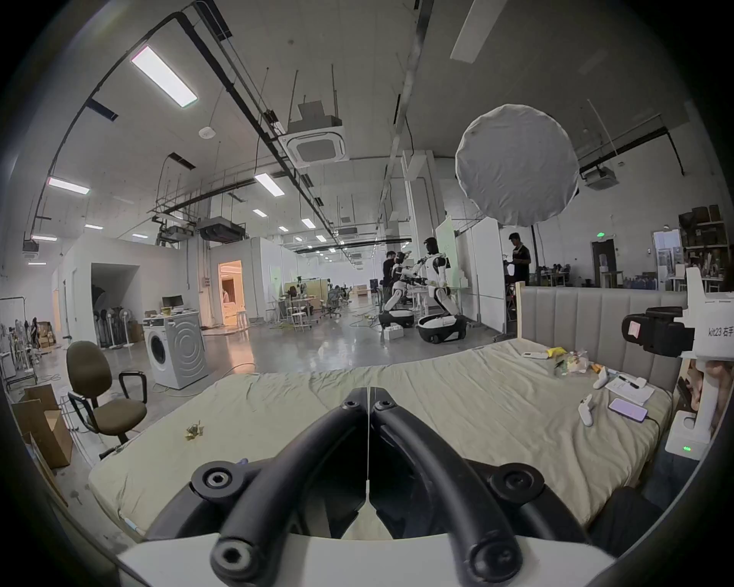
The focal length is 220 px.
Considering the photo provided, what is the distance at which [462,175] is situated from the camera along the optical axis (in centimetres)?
122.2

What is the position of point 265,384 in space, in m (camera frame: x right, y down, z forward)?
(-0.553, 0.489, 1.038)

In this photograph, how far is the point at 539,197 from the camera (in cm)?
103.7

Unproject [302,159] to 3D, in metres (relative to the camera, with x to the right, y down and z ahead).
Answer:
(-1.139, -2.382, 3.250)

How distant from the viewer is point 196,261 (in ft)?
20.233

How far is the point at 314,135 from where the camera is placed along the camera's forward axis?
267.8 cm

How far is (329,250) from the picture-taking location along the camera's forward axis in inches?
316.83

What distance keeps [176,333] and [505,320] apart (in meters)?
4.213

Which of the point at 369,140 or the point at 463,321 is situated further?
the point at 369,140

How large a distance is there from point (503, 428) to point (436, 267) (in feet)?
8.983

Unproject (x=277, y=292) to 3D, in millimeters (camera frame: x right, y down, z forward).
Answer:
(-3252, -55, 7450)

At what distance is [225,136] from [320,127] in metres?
3.548

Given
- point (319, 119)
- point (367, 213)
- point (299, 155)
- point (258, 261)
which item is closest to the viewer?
point (319, 119)

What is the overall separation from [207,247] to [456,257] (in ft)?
27.202

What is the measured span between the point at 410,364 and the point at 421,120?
6054 mm

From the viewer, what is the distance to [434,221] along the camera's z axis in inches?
247.22

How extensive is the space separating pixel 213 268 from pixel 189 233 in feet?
5.299

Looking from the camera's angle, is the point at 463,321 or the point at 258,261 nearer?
the point at 463,321

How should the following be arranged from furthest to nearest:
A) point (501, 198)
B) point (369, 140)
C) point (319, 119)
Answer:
point (369, 140)
point (319, 119)
point (501, 198)

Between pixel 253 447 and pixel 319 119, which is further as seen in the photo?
pixel 319 119

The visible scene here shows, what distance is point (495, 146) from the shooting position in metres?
0.969

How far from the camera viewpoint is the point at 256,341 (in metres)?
4.538

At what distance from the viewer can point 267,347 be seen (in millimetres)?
3888
